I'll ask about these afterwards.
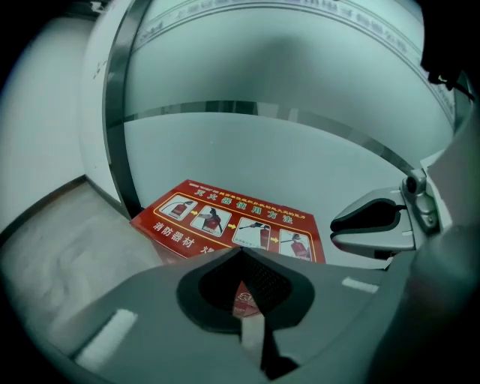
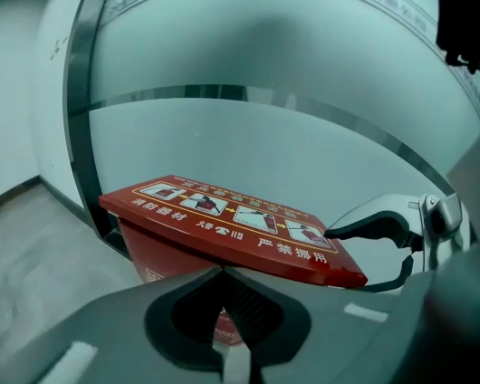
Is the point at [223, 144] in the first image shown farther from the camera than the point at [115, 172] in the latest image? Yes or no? No.
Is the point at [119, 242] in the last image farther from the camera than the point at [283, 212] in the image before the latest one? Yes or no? Yes.
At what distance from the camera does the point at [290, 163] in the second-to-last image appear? Around 32.5 cm.
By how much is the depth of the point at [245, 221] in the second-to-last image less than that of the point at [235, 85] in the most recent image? 9.6 cm.
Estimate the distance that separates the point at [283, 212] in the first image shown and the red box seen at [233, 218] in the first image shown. Around 12.6 cm.
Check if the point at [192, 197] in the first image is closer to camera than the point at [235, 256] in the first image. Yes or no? No.
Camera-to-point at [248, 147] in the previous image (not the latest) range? Around 34.0 cm.
